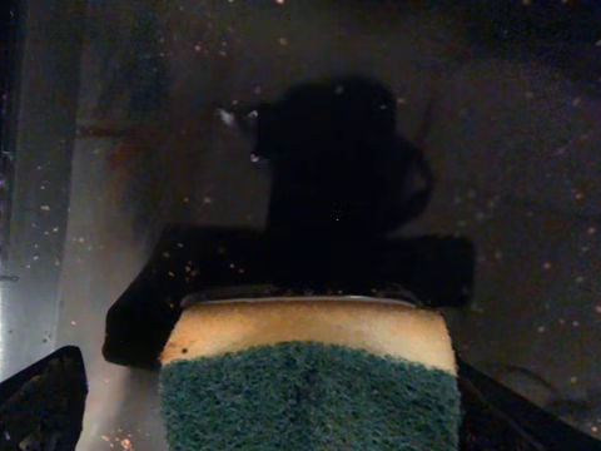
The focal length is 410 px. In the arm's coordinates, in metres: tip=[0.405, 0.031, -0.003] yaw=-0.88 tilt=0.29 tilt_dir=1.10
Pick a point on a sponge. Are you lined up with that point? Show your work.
Sponge: at (307, 383)
Spot straight below the gripper: (248, 370)
Error right in the picture ≈ 0.013 m
Error up in the picture ≈ 0.005 m (measured in the arm's xy plane; from this camera angle, the point appears below the landing spot)
Picture right, in the arm's axes = (cos(yaw), sin(yaw)) = (cos(-0.88), sin(-0.88)) = (0.637, -0.771)
Picture up, in the arm's axes = (-sin(yaw), cos(yaw)) = (0.771, 0.637)
Move = error right × picture right + error up × picture up = 0.013 × (0.637, -0.771) + 0.005 × (0.771, 0.637) = (0.012, -0.007) m
Goal = tip + move = (0.405, 0.031) + (0.012, -0.007) = (0.417, 0.024) m
Distance to move = √(0.012² + (-0.007)²) = 0.014 m
Lined up (within 0.02 m)? 0.014 < 0.02, so yes
